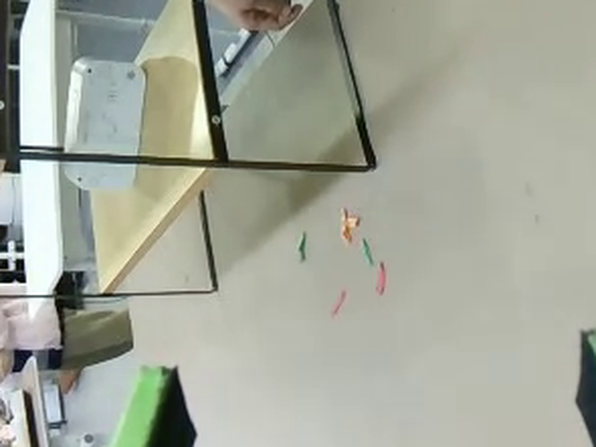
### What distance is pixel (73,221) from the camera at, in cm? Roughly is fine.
That's 233 centimetres.

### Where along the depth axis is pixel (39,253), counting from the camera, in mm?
Estimated at 2190 millimetres.

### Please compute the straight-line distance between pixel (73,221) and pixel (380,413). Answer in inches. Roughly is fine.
They're about 73 inches apart.

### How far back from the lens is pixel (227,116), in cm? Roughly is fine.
94 centimetres from the camera.

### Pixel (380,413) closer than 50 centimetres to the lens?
Nope

